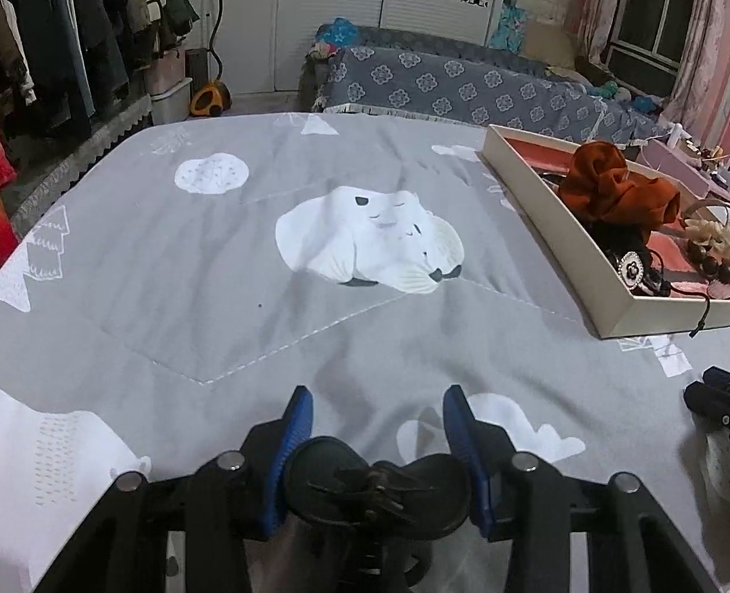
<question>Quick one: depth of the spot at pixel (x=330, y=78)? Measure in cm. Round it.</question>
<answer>approximately 117 cm</answer>
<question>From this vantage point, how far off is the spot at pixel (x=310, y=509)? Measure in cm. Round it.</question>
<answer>approximately 7 cm</answer>
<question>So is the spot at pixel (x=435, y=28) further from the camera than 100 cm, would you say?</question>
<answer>yes</answer>
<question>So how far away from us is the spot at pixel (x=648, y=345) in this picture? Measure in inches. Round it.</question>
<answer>approximately 7 in</answer>
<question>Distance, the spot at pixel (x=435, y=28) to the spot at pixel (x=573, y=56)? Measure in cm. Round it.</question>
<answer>approximately 145 cm</answer>
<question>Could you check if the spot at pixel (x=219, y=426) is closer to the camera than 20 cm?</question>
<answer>yes</answer>
